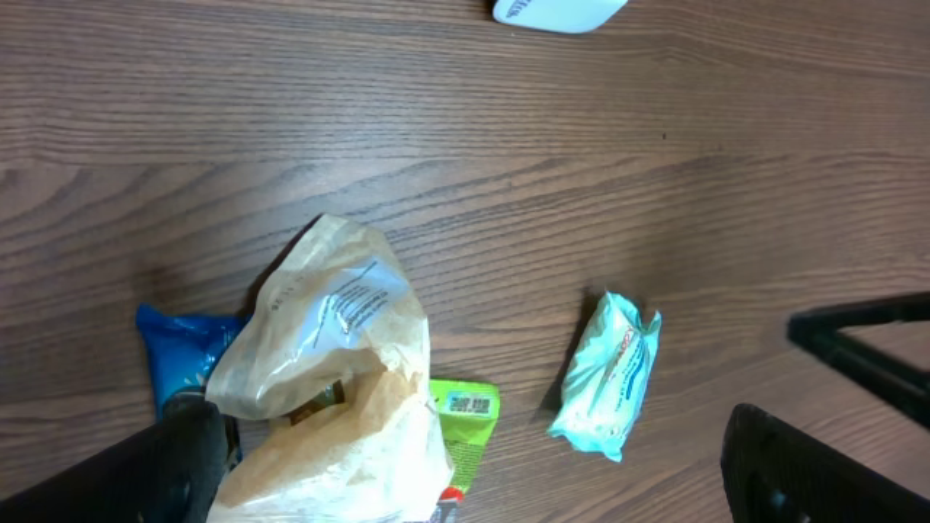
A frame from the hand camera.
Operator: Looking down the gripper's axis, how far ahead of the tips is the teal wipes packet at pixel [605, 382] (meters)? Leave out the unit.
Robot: 0.205
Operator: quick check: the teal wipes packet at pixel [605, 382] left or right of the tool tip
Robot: right
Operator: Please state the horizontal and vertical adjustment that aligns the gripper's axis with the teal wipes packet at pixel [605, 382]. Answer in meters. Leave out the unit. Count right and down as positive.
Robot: (0.103, 0.162)
